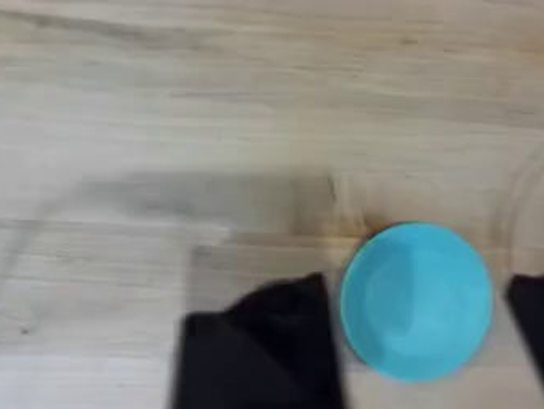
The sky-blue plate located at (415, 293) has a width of 4 in.
